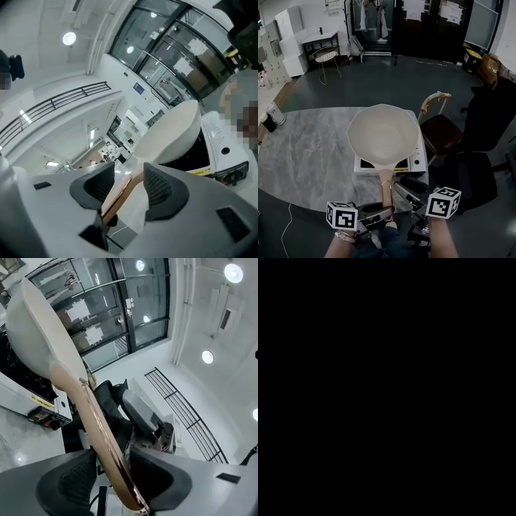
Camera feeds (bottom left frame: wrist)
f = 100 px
Estimate the camera's range to point 38,391. In m, please. Return JSON.
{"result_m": 0.2}
From the camera, how far is point 54,394, in m? Return JSON.
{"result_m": 0.2}
Do you think point 162,345 or point 26,413 is closer to the camera? Return JSON.
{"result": "point 26,413"}
Camera-to-point 189,429 range, in m? Return JSON.
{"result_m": 3.5}
Q: distance between point 54,394 and point 189,429, in m? Return JSON.
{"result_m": 4.4}
Which is the more distant of point 188,371 and point 121,352? Return JSON.
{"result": "point 188,371"}
